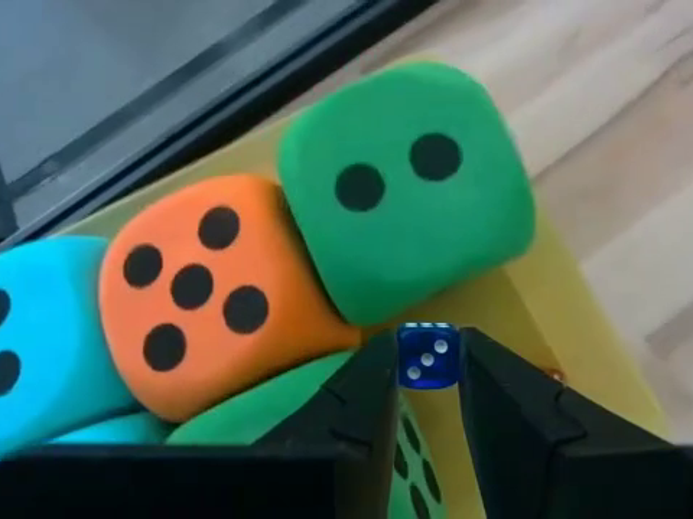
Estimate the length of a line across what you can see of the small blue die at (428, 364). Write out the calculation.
Physical size ≈ 1.5 cm
Edge pixels: (428, 323), (428, 388)
Size in the image = 388 - 323 = 65 px
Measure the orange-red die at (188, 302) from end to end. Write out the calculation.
Physical size ≈ 7.8 cm
Edge pixels: (107, 338), (304, 252)
Size in the image = √((304 - 107)² + (338 - 252)²) = 215 px
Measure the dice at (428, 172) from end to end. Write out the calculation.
Physical size ≈ 7.6 cm
Edge pixels: (303, 235), (508, 133)
Size in the image = √((508 - 303)² + (235 - 133)²) = 229 px
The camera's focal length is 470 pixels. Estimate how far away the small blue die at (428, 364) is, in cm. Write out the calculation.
Depth = focal length · physical size / size in the image = 470 · 1.5 / 65 = 10.8 cm
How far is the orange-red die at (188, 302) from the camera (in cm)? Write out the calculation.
Depth = focal length · physical size / size in the image = 470 · 7.8 / 215 = 17.1 cm
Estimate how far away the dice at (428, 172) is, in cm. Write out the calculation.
Depth = focal length · physical size / size in the image = 470 · 7.6 / 229 = 15.6 cm
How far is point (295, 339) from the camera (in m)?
0.160
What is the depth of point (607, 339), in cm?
21.4
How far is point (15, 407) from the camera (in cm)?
16.4
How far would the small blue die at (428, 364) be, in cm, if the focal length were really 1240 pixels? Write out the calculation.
Depth = focal length · physical size / size in the image = 1240 · 1.5 / 65 = 28.6 cm
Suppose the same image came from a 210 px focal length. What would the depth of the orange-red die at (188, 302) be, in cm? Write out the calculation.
Depth = focal length · physical size / size in the image = 210 · 7.8 / 215 = 7.6 cm
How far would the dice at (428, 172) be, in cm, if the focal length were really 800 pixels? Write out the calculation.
Depth = focal length · physical size / size in the image = 800 · 7.6 / 229 = 26.6 cm
